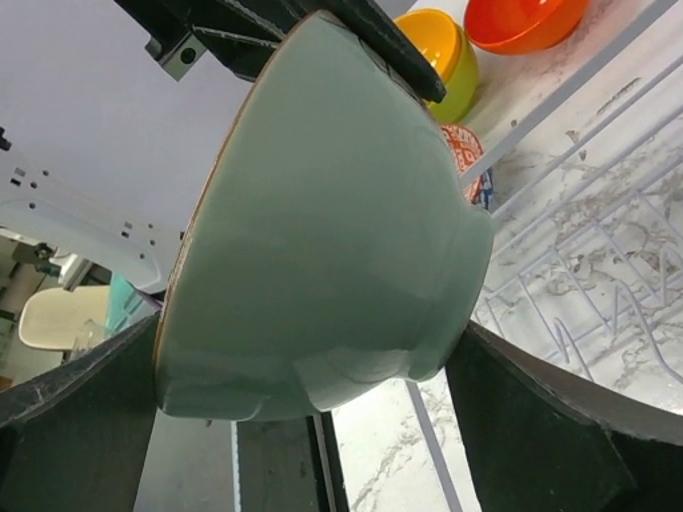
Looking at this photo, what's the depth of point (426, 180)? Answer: approx. 11.8 cm
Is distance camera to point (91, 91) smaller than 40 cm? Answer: no
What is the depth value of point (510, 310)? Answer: approx. 39.6 cm
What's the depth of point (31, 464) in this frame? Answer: approx. 7.6 cm
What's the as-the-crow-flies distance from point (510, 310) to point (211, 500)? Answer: approx. 40.8 cm
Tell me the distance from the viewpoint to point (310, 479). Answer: approx. 48.1 cm
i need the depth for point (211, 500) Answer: approx. 58.3 cm
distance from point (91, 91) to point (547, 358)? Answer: approx. 68.5 cm
